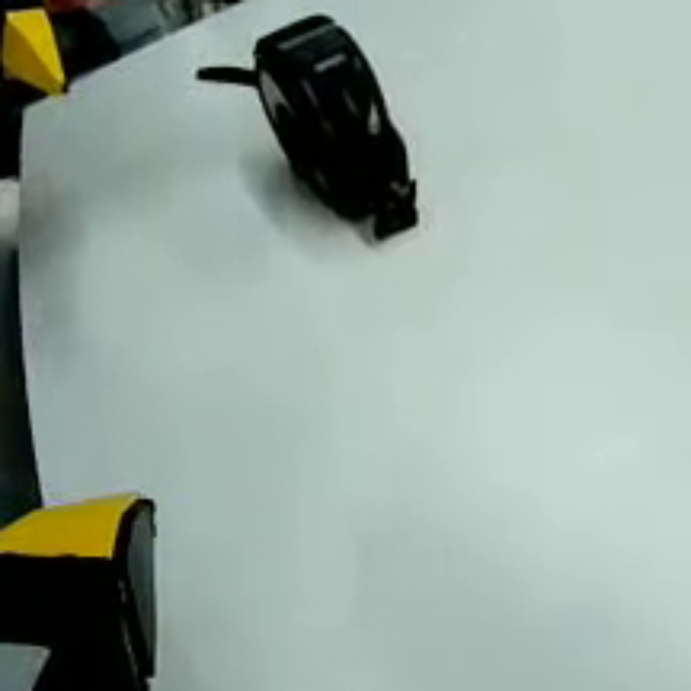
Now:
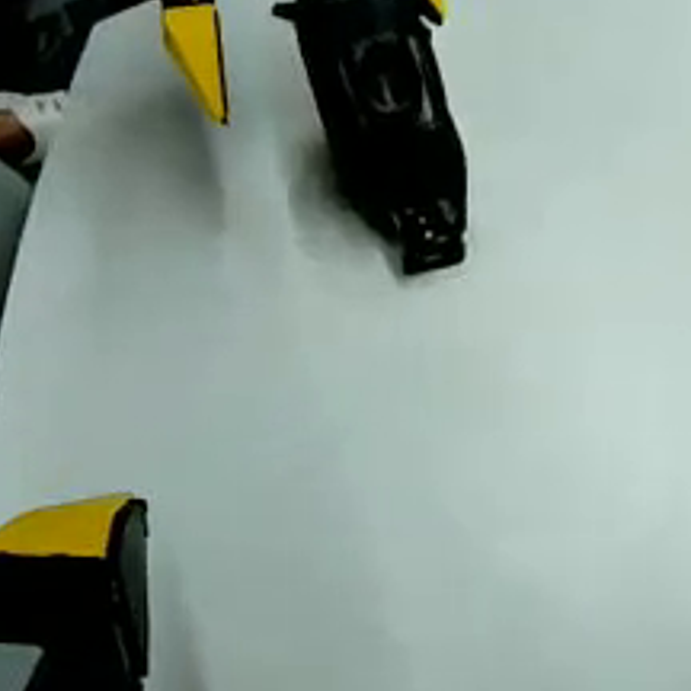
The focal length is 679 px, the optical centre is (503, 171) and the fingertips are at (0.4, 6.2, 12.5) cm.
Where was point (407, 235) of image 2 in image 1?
[372, 210]
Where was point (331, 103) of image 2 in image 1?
[290, 120]
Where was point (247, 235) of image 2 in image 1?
[232, 240]
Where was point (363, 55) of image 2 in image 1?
[324, 72]
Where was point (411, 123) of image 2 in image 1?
[363, 128]
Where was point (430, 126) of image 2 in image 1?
[375, 131]
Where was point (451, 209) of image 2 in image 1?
[401, 187]
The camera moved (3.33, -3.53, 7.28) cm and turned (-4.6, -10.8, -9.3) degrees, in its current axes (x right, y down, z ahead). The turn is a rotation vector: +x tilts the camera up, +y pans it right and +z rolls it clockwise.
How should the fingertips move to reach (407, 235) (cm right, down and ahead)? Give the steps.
Same point in image 1: (372, 210)
Lens distortion: small
Without the rotation = (372, 210) rotated by (4.6, 10.8, 9.3) degrees = (501, 144)
Parallax in x = 501 - 407 = 94 px
Pixels from centre = 501 - 503 = -2 px
Depth = (focal length · move right - pixels from centre · move ahead) / parallax = (679 · 3.33 - (-2) · 7.28) / 94 = (2261.07 - (-14.56)) / 94 = 2275.63 / 94 = 24.2 cm
Right of the camera = (x - centre x) · depth / focal length = (407 - 503) · 24.2 / 679 = -3.4 cm
Down from the camera = (y - centre y) · depth / focal length = (235 - 171) · 24.2 / 679 = 2.3 cm
Offset = (right, down, depth) - fingertips = (-3.4, 2.3, 24.2) - (0.4, 6.2, 12.5) = (-3.8, -3.9, 11.7) cm
Between the fingers? no
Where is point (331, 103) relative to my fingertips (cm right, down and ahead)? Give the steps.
Same point in image 1: (290, 120)
Lens distortion: small
Without the rotation = (290, 120) rotated by (4.6, 10.8, 9.3) degrees = (437, 45)
Parallax in x = 437 - 331 = 106 px
Pixels from centre = 437 - 503 = -66 px
Depth = (focal length · move right - pixels from centre · move ahead) / parallax = (679 · 3.33 - (-66) · 7.28) / 106 = (2261.07 - (-480.48)) / 106 = 2741.55 / 106 = 25.9 cm
Right of the camera ≈ -6.7 cm
Down from the camera ≈ -2.6 cm
Offset = (right, down, depth) - fingertips = (-6.7, -2.6, 25.9) - (0.4, 6.2, 12.5) = (-7.1, -8.8, 13.4) cm
Between the fingers? no
